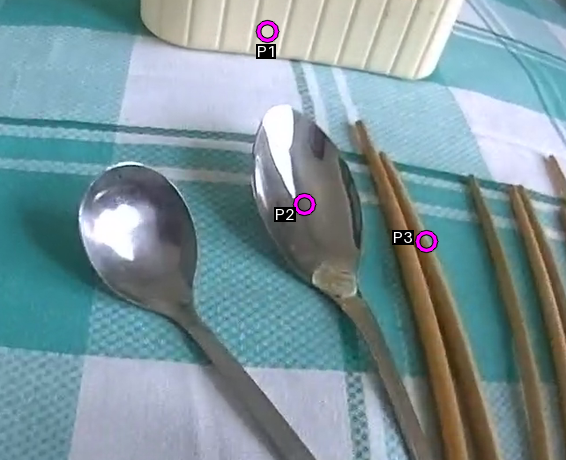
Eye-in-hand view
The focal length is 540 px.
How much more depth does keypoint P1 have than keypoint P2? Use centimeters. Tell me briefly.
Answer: Keypoint P1 sits 7.4 centimeters further back.
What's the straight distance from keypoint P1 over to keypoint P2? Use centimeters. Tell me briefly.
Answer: Approximately 11.4 centimeters.
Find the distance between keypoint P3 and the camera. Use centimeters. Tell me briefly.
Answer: Maybe 20.1 centimeters.
